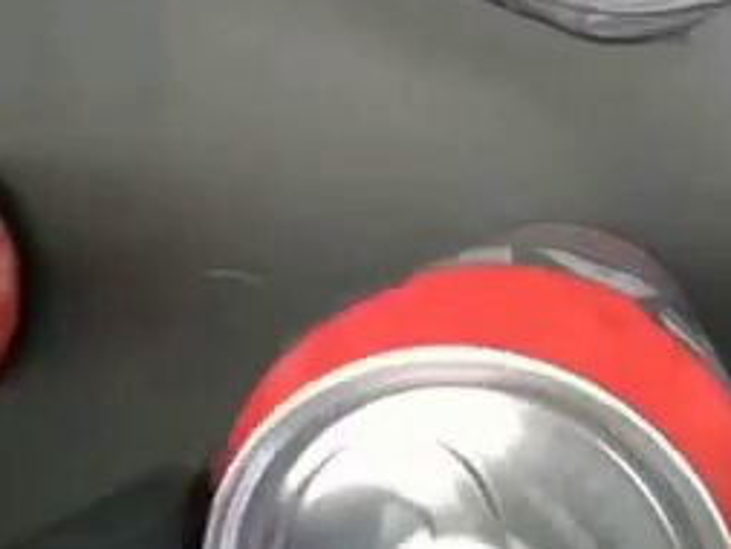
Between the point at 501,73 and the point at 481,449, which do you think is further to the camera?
the point at 501,73

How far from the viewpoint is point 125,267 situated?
23.5 centimetres

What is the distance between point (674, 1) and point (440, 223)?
0.223 feet

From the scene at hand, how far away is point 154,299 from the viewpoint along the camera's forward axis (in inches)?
9.24

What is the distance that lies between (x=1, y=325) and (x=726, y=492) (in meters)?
0.188

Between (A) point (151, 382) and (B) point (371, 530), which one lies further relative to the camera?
(A) point (151, 382)

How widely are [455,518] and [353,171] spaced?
0.137 metres

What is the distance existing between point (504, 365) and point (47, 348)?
18.6cm

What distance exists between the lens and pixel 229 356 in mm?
231

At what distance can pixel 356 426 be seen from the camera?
0.090 meters

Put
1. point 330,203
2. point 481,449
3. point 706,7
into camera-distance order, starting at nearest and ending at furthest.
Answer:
point 481,449
point 706,7
point 330,203

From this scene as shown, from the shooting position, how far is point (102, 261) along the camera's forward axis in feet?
0.778

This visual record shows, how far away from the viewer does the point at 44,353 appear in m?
0.245

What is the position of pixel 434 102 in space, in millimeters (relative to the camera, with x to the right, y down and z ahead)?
(16, -38, 210)

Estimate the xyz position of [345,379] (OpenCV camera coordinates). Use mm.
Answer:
(-2, 10, 90)

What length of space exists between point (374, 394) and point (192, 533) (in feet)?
0.085

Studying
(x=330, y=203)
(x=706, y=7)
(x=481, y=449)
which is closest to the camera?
(x=481, y=449)

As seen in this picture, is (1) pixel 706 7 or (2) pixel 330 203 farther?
(2) pixel 330 203

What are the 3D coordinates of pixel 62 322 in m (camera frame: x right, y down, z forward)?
(-0.077, 0.013, 0.242)

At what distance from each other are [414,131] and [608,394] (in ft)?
0.449

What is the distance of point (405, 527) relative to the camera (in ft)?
0.295

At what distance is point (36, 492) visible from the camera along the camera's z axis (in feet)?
0.822

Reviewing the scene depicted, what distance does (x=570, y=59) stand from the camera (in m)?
0.200
